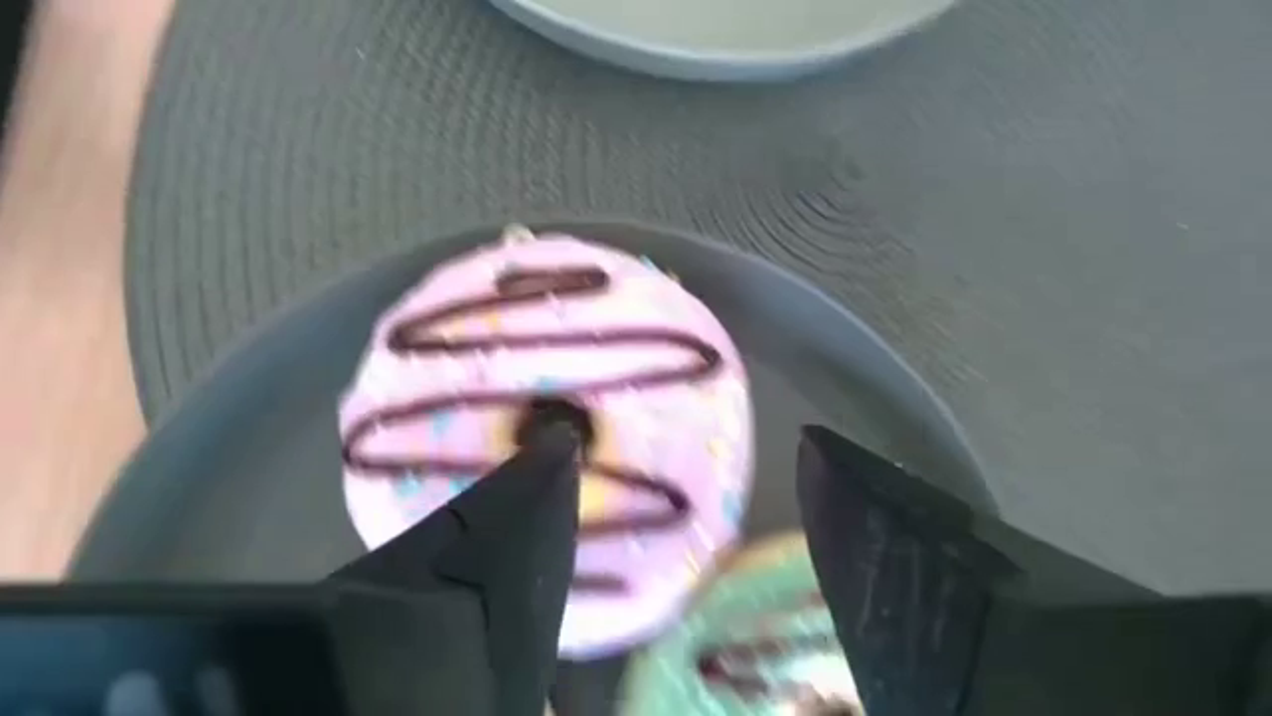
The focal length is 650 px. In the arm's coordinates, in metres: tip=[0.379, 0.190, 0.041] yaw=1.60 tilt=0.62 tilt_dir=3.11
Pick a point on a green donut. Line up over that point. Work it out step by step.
Green donut: pixel (758, 637)
Going straight down, the gripper lands at: (690, 474)
Gap right in the image ~ 0.012 m
Gap up in the image ~ -0.028 m
Image right, in the arm's axes = (cos(yaw), sin(yaw)) = (cos(1.60), sin(1.60)) = (-0.029, 1.000)
Image up, in the arm's axes = (-sin(yaw), cos(yaw)) = (-1.000, -0.029)
Move = gap right * image right + gap up * image up = 0.012 * (-0.029, 1.000) + (-0.028) * (-1.000, -0.029) = (0.028, 0.013) m
New position = tip + move = (0.379, 0.190) + (0.028, 0.013) = (0.407, 0.203) m
Length of the move = sqrt(0.028**2 + 0.013**2) = 0.031 m
Lined up to begin with (within 0.02 m)? 0.031 >= 0.02, so no
